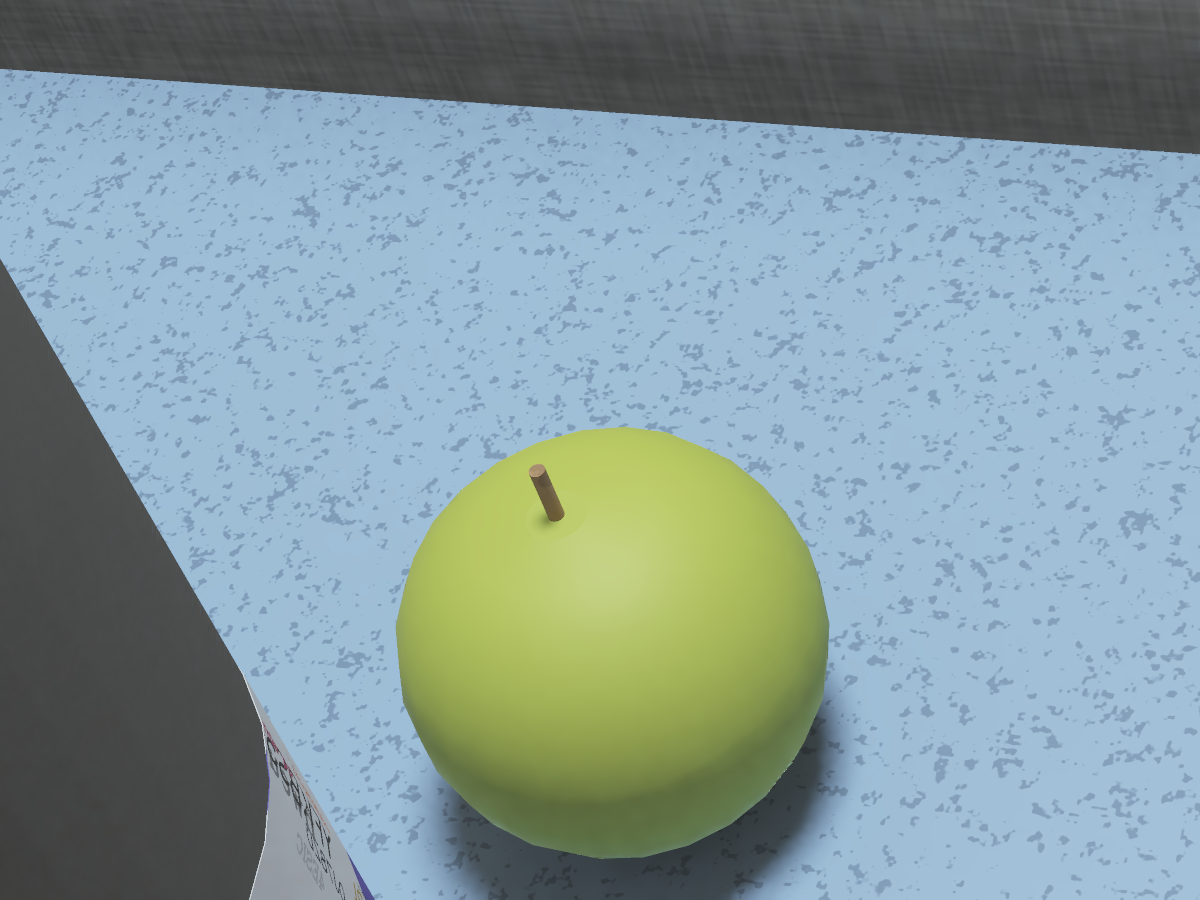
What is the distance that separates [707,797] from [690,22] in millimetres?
224

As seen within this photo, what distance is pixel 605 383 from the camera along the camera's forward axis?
0.578 m

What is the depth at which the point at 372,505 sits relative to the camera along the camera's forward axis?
0.574 meters

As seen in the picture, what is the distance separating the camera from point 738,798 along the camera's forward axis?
482 millimetres

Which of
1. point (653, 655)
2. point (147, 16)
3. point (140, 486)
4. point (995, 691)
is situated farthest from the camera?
point (147, 16)

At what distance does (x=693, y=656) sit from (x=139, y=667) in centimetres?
17.4

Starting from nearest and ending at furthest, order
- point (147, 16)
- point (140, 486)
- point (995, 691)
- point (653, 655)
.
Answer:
1. point (653, 655)
2. point (995, 691)
3. point (140, 486)
4. point (147, 16)

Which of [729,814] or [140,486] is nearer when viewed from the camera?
[729,814]

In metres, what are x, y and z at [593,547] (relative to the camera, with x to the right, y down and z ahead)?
(-0.001, 0.014, 0.470)

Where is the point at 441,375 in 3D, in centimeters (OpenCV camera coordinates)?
(-2.9, -1.4, 59.1)

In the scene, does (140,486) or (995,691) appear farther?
(140,486)

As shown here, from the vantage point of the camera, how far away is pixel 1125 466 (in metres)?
0.532

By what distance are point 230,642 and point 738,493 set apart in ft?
0.389

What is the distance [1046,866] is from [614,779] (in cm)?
6.8

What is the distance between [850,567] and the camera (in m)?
0.534

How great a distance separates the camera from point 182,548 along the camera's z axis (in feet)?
1.903

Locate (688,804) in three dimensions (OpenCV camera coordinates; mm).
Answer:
(13, 52, 476)

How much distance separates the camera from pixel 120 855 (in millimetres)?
300

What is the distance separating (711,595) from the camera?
1.538 feet

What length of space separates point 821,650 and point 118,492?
0.650 feet

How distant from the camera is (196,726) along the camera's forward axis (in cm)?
31.3

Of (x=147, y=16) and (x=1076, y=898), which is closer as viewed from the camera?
(x=1076, y=898)

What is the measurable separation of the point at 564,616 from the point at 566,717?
15 mm
